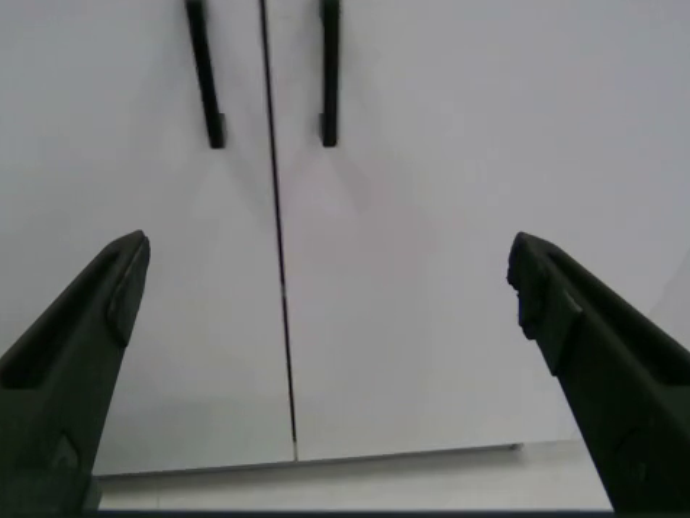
[request] Could you work out the distance between the cabinet doors seen at <418, 259> and the point at <518, 112>?
[reply] About 13.9 centimetres, straight-line.
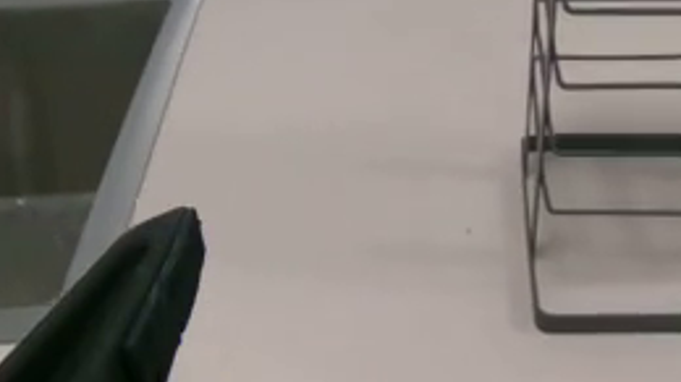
[request] Could you work out the distance between the point at <598, 166> and the rack seen at <669, 64>?
[reply] About 14.0 centimetres, straight-line.
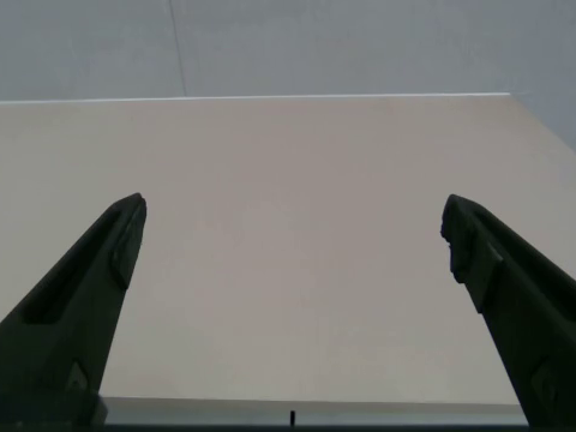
[request] Could you work out the distance between the beige stone countertop seen at <283, 180> and the point at <438, 288>?
[reply] About 22.9 centimetres, straight-line.
